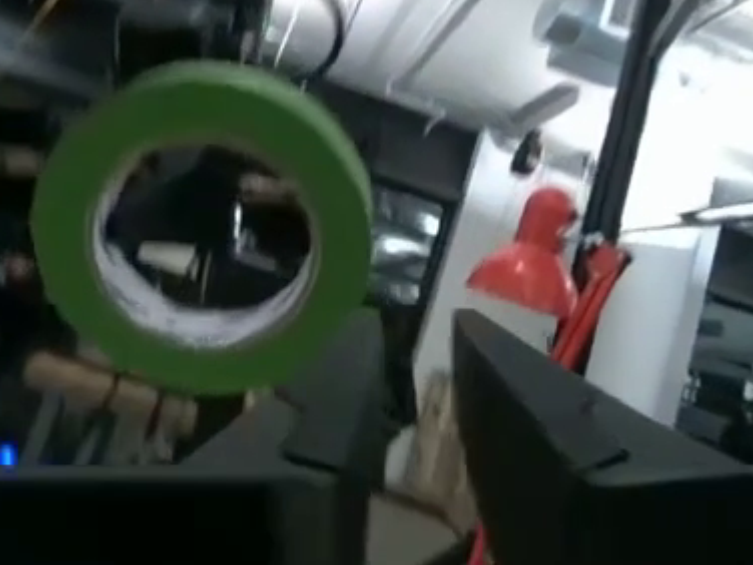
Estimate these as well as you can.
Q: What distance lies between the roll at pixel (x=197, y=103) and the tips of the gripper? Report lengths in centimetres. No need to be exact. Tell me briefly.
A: Looks like 13 cm.
